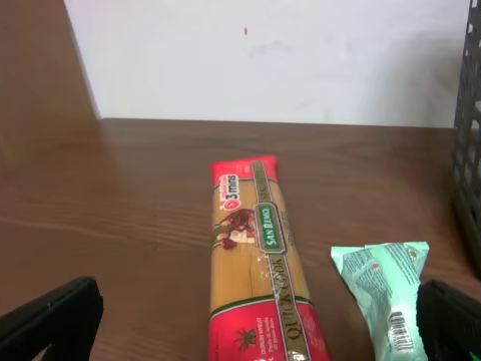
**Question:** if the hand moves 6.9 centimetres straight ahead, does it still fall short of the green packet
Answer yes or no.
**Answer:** Yes.

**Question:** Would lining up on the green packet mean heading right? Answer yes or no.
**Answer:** Yes.

